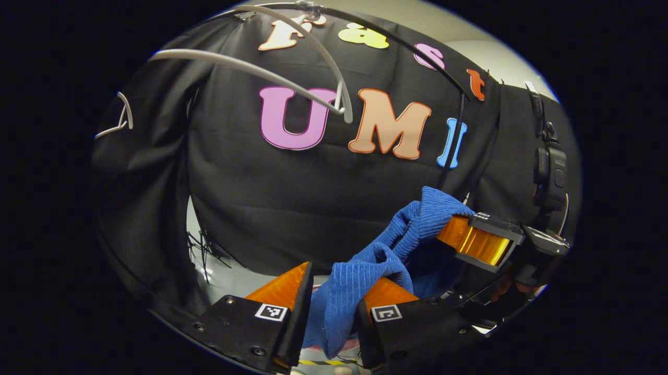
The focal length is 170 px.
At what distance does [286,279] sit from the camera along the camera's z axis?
4.03 inches

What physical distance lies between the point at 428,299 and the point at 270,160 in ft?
2.159

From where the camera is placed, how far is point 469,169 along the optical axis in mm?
613

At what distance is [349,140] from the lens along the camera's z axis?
0.585 meters

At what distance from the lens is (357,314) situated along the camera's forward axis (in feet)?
0.227

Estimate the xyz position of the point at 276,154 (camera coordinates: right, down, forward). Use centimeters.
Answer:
(-22.1, -15.5, 60.1)

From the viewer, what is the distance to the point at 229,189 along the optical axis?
0.642 m

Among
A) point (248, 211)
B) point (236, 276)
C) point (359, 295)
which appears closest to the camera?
point (359, 295)

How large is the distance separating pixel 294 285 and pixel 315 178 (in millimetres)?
565

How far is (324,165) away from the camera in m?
0.625

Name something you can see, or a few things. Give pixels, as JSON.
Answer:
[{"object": "blue clothes", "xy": [365, 276]}]

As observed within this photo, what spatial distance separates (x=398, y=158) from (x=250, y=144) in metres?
0.596

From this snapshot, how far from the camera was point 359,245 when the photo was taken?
83.3cm

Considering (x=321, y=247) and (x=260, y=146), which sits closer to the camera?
(x=260, y=146)

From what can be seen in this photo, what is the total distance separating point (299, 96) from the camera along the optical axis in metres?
0.523

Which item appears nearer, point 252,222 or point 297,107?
point 297,107

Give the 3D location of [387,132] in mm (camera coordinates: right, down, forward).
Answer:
(199, -244, 568)

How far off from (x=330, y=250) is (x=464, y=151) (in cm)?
90.6
